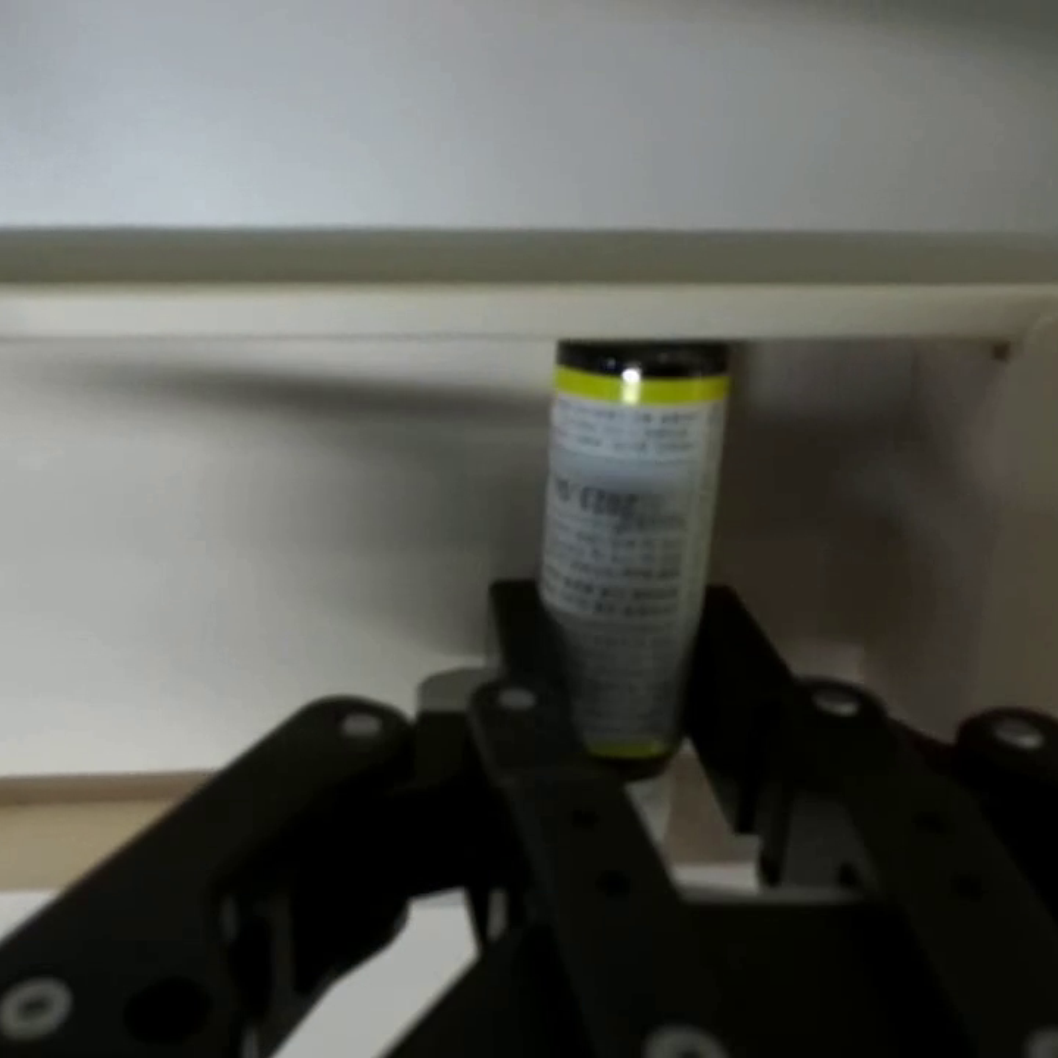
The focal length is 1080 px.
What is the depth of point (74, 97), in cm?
14.9
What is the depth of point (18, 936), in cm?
8.8
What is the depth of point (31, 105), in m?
0.15
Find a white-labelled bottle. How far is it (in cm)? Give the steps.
Pixel: (632, 507)
Opposite edges: (543, 540), (709, 555)
Size in the image = √((709 - 543)² + (555 - 540)²) = 167 px
Real size ≈ 2.3 cm
Depth = focal length × real size / size in the image = 1080 × 2.3 / 167 = 14.9 cm
